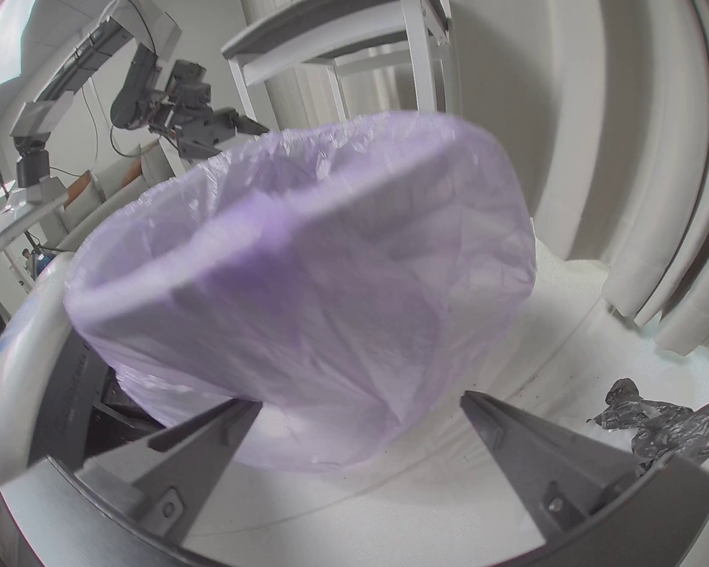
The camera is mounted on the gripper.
Prompt: The surface at x=476, y=100 or the surface at x=551, y=341: which one is farther away from the camera?
Response: the surface at x=476, y=100

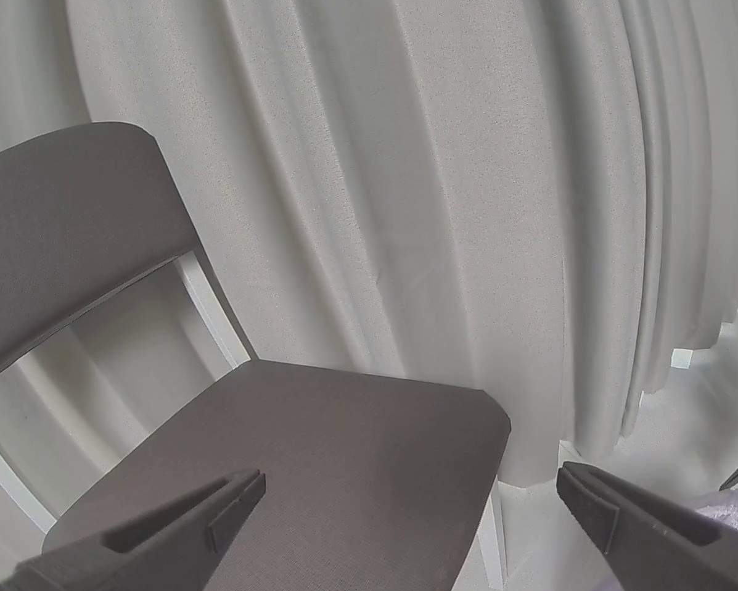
Prompt: The surface at x=145, y=454 or the surface at x=151, y=348: which one is farther away from the camera?
Response: the surface at x=151, y=348

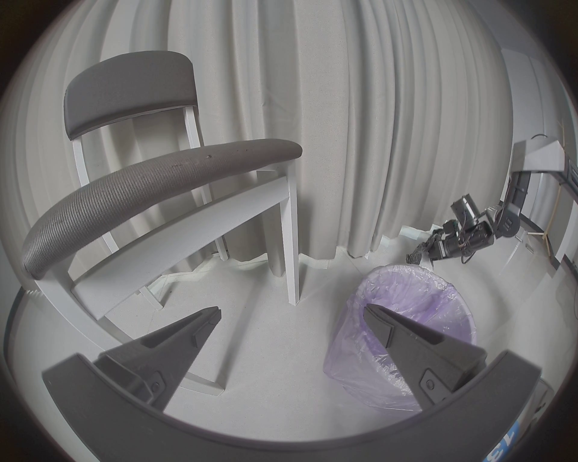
Prompt: The surface at x=228, y=130 or the surface at x=396, y=306: which one is farther away from the camera?
Response: the surface at x=228, y=130

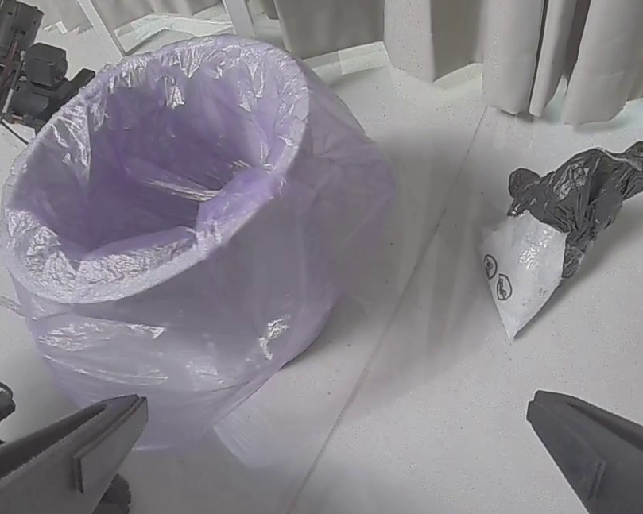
Prompt: The surface at x=358, y=62 or the surface at x=540, y=512: which one is farther away from the camera?
Response: the surface at x=358, y=62

